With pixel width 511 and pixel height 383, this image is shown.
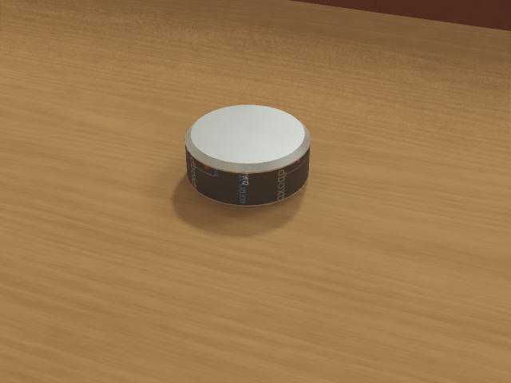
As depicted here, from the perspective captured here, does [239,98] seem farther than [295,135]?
Yes

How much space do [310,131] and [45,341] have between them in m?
0.27

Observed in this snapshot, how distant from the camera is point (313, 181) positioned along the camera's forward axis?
1.708 ft

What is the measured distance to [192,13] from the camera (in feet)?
2.52

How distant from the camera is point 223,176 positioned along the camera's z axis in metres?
0.48

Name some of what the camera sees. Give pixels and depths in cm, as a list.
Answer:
- can [247,155]: 48.2 cm

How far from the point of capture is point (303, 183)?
19.94 inches

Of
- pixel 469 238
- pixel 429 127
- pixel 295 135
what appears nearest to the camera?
pixel 469 238

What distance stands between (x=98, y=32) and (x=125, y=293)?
1.235 ft

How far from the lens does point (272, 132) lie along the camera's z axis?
50.6 centimetres

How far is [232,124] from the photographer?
0.52 meters

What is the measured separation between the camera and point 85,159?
21.36 inches

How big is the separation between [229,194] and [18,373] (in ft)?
0.57

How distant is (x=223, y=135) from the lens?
50.3cm

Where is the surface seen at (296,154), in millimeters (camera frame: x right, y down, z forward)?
(27, -24, 488)

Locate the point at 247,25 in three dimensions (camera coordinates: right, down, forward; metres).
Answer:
(-0.008, -0.164, 0.742)

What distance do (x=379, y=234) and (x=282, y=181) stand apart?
7.1cm

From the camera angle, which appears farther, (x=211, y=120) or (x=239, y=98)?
(x=239, y=98)
